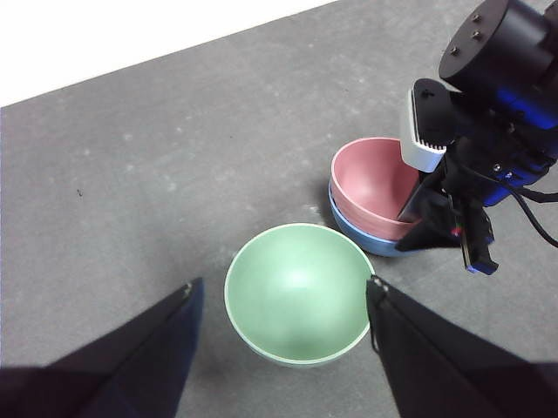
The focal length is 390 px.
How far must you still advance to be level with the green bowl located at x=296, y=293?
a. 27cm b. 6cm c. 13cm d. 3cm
a.
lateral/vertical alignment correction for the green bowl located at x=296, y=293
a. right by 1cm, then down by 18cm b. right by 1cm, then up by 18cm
a.
